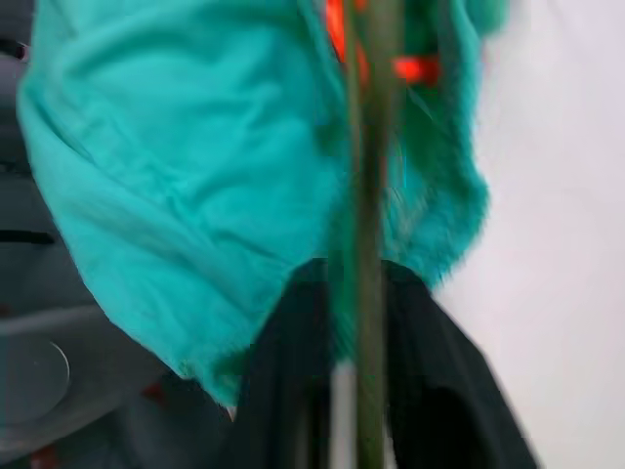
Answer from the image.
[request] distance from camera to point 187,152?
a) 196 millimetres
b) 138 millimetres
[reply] b)
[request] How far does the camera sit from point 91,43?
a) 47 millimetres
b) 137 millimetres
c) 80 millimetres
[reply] b)
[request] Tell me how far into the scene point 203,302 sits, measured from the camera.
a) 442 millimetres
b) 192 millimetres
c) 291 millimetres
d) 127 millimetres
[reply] d)
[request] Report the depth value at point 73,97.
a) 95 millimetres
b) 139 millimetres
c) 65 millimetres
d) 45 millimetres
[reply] b)
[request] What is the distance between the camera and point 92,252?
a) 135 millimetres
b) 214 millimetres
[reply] a)
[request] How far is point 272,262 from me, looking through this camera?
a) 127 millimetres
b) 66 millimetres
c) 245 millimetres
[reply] a)
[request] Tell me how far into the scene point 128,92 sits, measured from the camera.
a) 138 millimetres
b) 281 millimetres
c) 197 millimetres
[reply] a)
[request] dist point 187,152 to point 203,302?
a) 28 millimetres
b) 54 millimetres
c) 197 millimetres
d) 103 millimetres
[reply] b)
